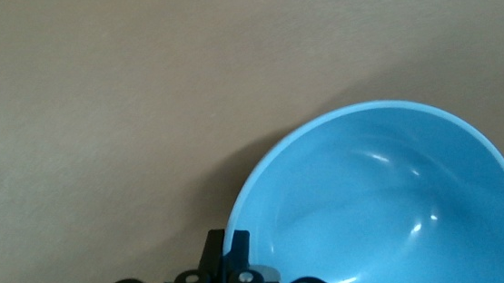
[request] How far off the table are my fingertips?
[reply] 2.4 cm
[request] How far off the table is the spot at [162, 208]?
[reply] 0.0 cm
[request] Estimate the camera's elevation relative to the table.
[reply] 18.5 cm
